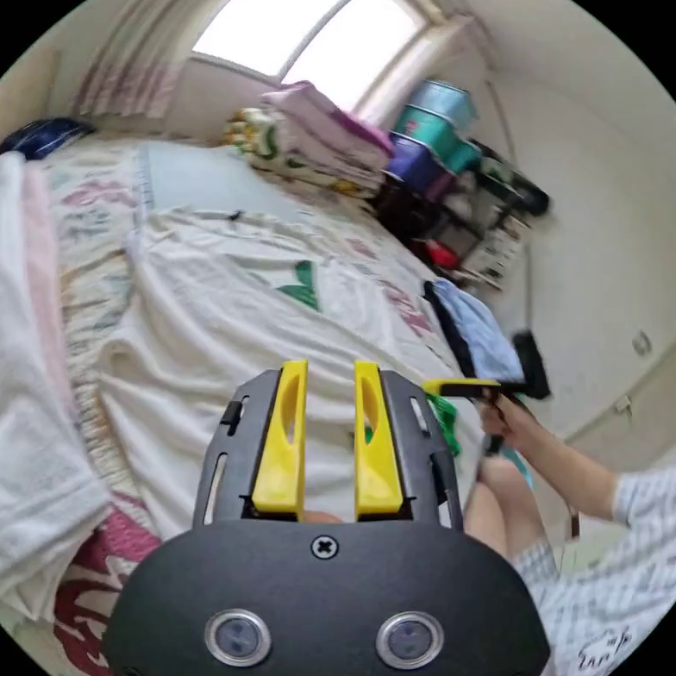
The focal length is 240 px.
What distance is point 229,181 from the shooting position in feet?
2.38

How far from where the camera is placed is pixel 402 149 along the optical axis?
5.662ft

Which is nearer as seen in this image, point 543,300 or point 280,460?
point 280,460

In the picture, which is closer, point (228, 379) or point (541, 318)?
point (228, 379)

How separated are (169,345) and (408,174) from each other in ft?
7.28

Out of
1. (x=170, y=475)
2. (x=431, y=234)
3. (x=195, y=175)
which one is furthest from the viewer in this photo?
(x=431, y=234)

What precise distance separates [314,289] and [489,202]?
8.329 feet

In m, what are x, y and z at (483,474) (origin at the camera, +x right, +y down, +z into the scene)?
(0.305, 0.275, 0.398)

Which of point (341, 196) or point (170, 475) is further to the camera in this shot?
point (341, 196)

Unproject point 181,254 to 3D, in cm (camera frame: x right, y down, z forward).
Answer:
(-26.5, -14.7, 35.1)

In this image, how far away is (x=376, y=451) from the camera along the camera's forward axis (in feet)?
0.24

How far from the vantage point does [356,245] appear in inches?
37.45

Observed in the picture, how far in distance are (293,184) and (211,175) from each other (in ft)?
2.07

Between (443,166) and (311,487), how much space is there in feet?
8.36

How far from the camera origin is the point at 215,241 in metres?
0.42

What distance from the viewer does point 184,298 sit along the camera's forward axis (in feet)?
0.98

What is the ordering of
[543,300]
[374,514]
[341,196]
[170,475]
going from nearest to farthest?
1. [374,514]
2. [170,475]
3. [341,196]
4. [543,300]

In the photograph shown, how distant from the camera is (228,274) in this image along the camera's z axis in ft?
1.26

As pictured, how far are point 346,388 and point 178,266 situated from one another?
0.33 m

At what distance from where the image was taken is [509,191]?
1.64 m

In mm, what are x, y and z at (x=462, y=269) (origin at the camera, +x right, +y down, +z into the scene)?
(1210, -680, 2147)

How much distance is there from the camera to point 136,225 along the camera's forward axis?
1.193 ft

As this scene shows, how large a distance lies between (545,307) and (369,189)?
77.73 inches
